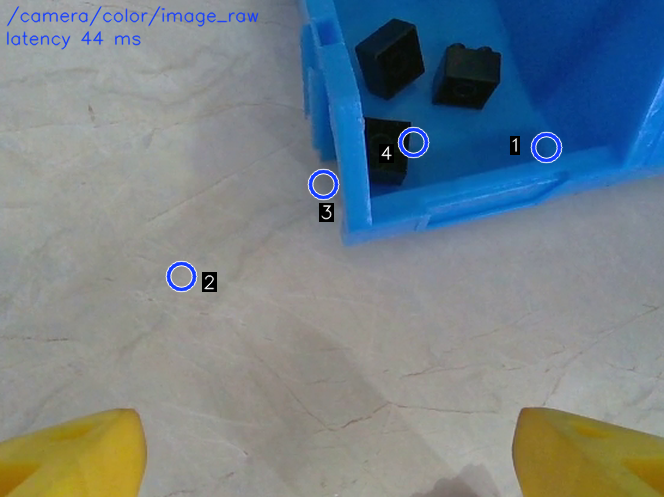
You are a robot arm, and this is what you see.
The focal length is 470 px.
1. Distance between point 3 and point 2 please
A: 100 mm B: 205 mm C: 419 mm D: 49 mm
A
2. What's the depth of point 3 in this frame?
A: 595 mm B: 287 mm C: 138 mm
B
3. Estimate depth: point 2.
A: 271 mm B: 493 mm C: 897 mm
A
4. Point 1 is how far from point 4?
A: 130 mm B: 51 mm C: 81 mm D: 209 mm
C
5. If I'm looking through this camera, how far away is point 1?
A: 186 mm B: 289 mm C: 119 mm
B
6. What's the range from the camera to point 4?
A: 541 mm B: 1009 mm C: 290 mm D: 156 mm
C
